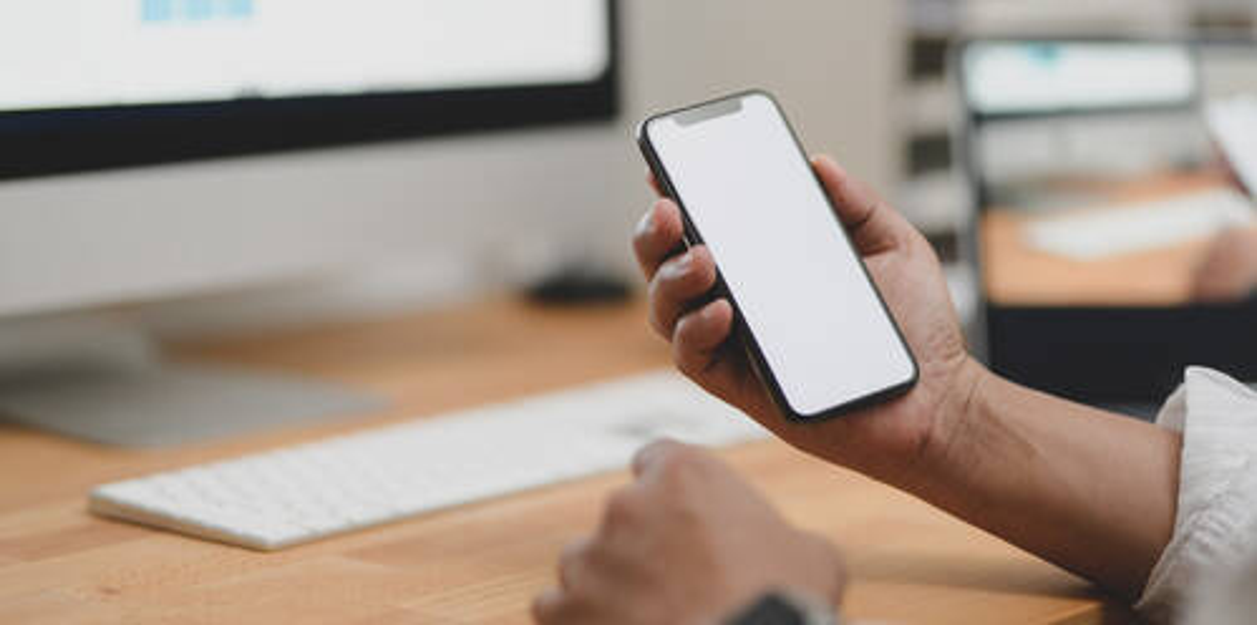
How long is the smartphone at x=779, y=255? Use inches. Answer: Looks like 6 in.
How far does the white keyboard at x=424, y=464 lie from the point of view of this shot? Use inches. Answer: 49 in or so.
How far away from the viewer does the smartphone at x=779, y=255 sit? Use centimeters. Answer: The depth is 111 cm.
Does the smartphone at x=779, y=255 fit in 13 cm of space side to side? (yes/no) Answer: yes
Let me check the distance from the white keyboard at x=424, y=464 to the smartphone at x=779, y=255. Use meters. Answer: ~0.23 m
